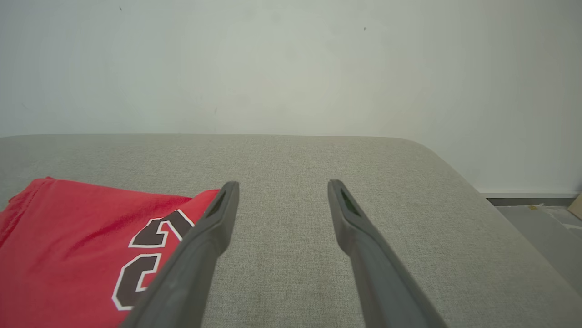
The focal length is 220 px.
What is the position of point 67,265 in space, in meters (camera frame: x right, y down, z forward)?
(-0.189, 0.072, 0.181)

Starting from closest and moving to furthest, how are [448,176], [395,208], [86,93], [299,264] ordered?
[299,264], [395,208], [448,176], [86,93]

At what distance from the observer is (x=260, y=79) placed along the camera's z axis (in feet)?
1.895

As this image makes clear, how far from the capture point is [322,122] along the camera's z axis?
0.639 metres

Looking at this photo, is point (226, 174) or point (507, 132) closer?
point (226, 174)

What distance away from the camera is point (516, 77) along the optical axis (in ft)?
1.871

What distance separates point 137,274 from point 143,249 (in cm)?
2.4

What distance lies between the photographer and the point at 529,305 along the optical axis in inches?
7.62

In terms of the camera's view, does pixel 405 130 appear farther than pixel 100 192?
Yes

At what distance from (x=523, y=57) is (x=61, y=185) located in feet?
3.112

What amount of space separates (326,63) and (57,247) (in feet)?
1.929

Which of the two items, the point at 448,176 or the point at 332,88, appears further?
the point at 332,88

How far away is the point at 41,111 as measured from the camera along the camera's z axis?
0.612 m

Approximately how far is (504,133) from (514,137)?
4.0 cm

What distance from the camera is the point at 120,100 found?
1.974 feet

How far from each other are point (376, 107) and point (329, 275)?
53.9 cm

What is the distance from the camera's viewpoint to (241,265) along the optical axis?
21.5 cm

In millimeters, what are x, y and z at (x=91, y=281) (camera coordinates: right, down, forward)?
(-163, 82, 176)

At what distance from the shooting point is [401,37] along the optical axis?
0.526 meters

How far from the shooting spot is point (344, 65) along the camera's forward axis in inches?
22.03

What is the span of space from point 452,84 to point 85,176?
814 mm

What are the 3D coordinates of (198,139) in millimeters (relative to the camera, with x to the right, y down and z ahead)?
(-186, -83, 447)

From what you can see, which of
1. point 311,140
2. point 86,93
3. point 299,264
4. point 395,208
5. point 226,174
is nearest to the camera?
point 299,264
